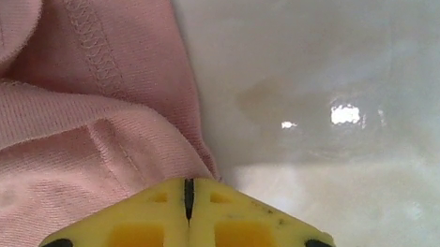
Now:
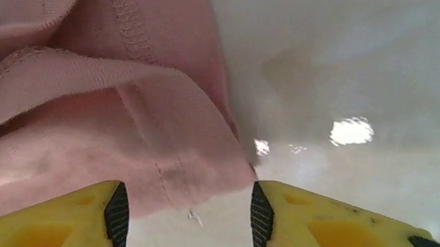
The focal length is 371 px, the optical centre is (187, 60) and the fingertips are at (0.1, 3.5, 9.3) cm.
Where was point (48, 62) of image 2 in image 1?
[2, 100]
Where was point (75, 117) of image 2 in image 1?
[38, 151]
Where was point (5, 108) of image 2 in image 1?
out of view
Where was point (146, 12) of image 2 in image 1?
[114, 39]
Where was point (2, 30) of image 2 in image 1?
out of view
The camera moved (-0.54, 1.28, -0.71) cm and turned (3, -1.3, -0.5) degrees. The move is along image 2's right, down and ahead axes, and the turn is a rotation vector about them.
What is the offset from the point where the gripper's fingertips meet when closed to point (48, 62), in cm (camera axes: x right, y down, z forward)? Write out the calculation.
In image 1: (2, 100)
Lens distortion: small
With the camera's turn undone = (2, 100) rotated by (-3, 1.3, 0.5) degrees = (11, 118)
Parallax in y = 118 - 62 = 56 px
Pixels from centre = 118 - 60 = 58 px
Depth = (focal length * move down - pixels from centre * move ahead) / parallax = (371 * 1.28 - 58 * (-0.71)) / 56 = (474.88 - (-41.18)) / 56 = 516.06 / 56 = 9.2 cm
Right of the camera = (x - centre x) * depth / focal length = (48 - 187) * 9.2 / 371 = -3.4 cm
Down from the camera = (y - centre y) * depth / focal length = (62 - 60) * 9.2 / 371 = 0.0 cm
From the fingertips = (right, down, depth) - fingertips = (-3.4, 0.0, 9.2) - (0.1, 3.5, 9.3) = (-3.5, -3.5, -0.1) cm
Between the fingers? no
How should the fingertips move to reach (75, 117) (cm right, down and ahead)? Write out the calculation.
In image 1: (38, 151)
Lens distortion: small
With the camera's turn undone = (38, 151) rotated by (-3, 1.3, 0.5) degrees = (45, 170)
Parallax in y = 170 - 117 = 53 px
Pixels from centre = 170 - 60 = 110 px
Depth = (focal length * move down - pixels from centre * move ahead) / parallax = (371 * 1.28 - 110 * (-0.71)) / 53 = (474.88 - (-78.1)) / 53 = 552.98 / 53 = 10.4 cm
Right of the camera = (x - centre x) * depth / focal length = (75 - 187) * 10.4 / 371 = -3.1 cm
Down from the camera = (y - centre y) * depth / focal length = (117 - 60) * 10.4 / 371 = 1.6 cm
From the fingertips = (right, down, depth) - fingertips = (-3.1, 1.6, 10.4) - (0.1, 3.5, 9.3) = (-3.2, -1.9, 1.1) cm
Between the fingers? no
